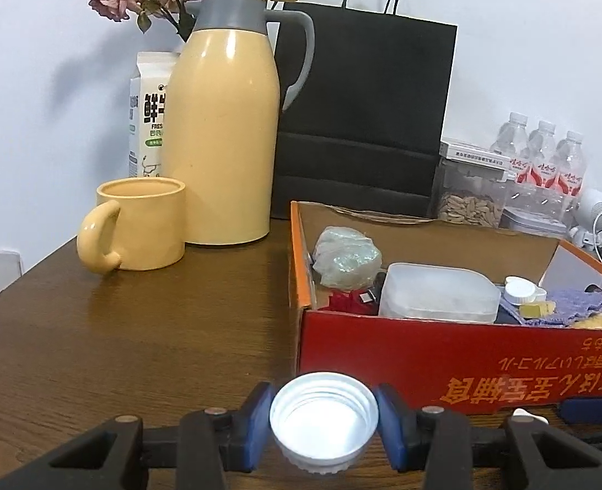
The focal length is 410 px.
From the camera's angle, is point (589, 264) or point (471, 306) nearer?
point (471, 306)

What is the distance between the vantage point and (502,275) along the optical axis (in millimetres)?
442

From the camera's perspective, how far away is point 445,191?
1.906ft

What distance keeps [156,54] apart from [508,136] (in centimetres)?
57.7

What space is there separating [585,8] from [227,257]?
0.80 m

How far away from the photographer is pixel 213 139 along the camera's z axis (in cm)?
43.1

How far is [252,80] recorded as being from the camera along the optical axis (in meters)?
0.43

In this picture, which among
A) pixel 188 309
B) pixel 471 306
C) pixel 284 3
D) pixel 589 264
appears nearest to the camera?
pixel 471 306

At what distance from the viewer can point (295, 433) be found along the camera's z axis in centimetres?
12.0

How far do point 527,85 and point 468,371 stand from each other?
631 mm

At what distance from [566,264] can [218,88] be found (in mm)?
438

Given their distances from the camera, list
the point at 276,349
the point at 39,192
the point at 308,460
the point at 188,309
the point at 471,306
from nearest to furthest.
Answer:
the point at 308,460, the point at 471,306, the point at 276,349, the point at 188,309, the point at 39,192

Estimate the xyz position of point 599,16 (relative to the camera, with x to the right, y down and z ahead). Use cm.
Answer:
(56.8, -47.5, 55.9)

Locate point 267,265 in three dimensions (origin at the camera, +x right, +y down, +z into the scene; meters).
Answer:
(-0.035, 0.021, 0.434)

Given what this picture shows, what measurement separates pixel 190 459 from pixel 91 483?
0.072 feet

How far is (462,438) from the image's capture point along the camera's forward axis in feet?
0.27

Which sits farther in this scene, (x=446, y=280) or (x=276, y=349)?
(x=276, y=349)

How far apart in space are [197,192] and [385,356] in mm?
307

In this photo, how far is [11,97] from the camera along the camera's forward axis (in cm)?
66.0

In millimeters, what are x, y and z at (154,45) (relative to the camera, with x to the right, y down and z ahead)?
(-260, -355, 635)

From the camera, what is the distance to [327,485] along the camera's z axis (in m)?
0.18

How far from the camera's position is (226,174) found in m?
0.45

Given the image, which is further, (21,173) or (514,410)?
(21,173)
